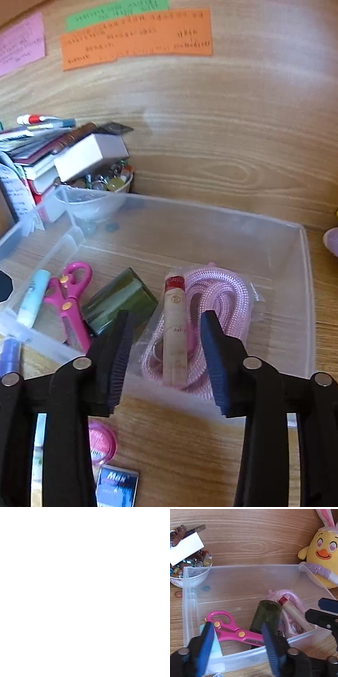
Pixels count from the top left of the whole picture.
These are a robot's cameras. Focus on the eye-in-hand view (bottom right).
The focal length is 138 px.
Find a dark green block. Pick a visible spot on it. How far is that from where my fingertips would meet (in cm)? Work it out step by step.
Where the fingertips would meet: pixel (238, 626), depth ~ 13.1 cm
Dark green block: pixel (267, 616), depth ~ 20.4 cm
Forward = object depth - fingertip depth = 20.4 - 13.1 = 7.3 cm
Right of the fingertips ~ 4.3 cm
Down from the fingertips ~ 0.4 cm
Total distance = sqrt(forward**2 + right**2 + down**2) = sqrt(7.3**2 + 4.3**2 + 0.4**2) = 8.5 cm
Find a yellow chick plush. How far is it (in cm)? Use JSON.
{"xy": [331, 557], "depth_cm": 28.9}
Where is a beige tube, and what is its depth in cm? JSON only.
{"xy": [295, 612], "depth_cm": 21.0}
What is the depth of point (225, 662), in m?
0.127
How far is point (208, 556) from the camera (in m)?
0.277
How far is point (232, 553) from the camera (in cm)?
35.0
